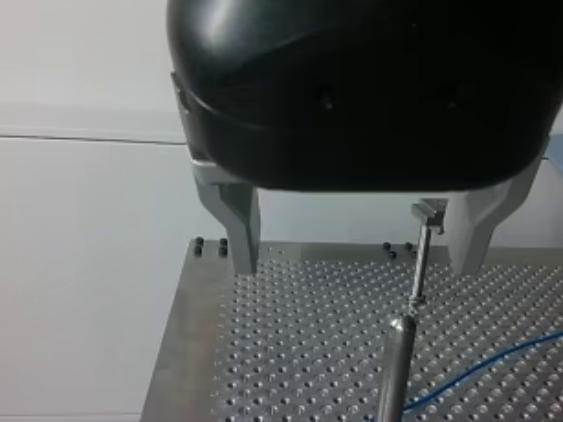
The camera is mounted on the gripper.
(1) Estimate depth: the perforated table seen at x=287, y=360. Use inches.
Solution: 18.3
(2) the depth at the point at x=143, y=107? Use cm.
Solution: 110.3
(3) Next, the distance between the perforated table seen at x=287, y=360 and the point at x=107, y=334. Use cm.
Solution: 93.0
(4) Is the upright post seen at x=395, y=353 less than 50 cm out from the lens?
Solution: yes
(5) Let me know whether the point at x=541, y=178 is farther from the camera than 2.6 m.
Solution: no
